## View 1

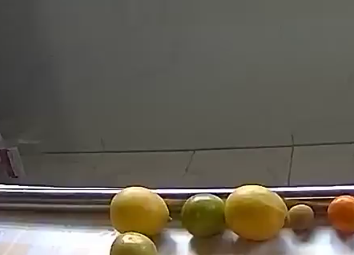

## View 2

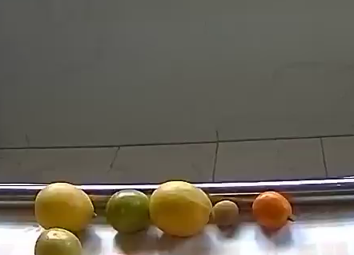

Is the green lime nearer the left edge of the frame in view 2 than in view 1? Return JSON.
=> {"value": "yes"}
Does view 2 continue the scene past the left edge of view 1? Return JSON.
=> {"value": "no"}
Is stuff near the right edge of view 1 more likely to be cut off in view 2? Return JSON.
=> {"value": "no"}
